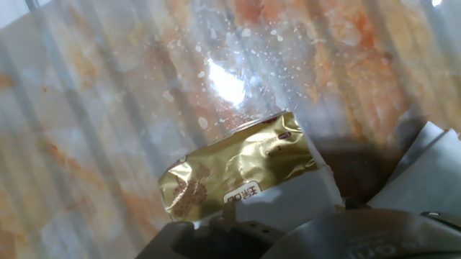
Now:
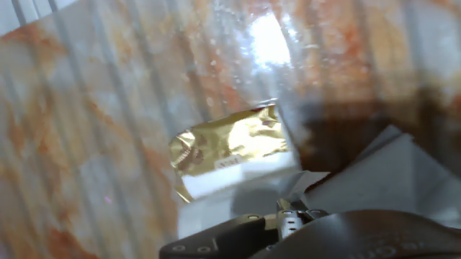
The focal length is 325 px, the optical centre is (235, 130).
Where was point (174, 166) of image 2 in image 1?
[169, 211]
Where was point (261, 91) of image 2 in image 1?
[266, 101]
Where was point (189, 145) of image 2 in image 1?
[186, 180]
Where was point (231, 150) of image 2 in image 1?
[244, 177]
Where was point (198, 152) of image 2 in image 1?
[198, 186]
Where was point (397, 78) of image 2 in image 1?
[424, 66]
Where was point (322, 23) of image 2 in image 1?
[327, 13]
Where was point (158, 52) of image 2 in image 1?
[130, 69]
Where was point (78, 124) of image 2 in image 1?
[34, 175]
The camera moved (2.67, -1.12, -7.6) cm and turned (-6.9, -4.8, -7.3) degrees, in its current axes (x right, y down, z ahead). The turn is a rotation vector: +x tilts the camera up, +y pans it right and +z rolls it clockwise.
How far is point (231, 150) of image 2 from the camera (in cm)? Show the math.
In image 1: (244, 177)
Lens distortion: small
With the camera's turn undone = (244, 177) rotated by (6.9, 4.8, 7.3) degrees = (268, 140)
Parallax in x = 268 - 231 = 37 px
Pixels from centre = 268 - 235 = 33 px
Depth = (focal length · move right - pixels from centre · move ahead) / parallax = (325 · 2.67 - 33 · (-7.6)) / 37 = (867.75 - (-250.8)) / 37 = 1118.55 / 37 = 30.2 cm
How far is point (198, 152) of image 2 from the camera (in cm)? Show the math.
In image 1: (198, 186)
Lens distortion: small
With the camera's turn undone = (198, 186) rotated by (6.9, 4.8, 7.3) degrees = (221, 143)
Parallax in x = 221 - 198 = 23 px
Pixels from centre = 221 - 235 = -14 px
Depth = (focal length · move right - pixels from centre · move ahead) / parallax = (325 · 2.67 - (-14) · (-7.6)) / 23 = (867.75 - 106.4) / 23 = 761.35 / 23 = 33.1 cm
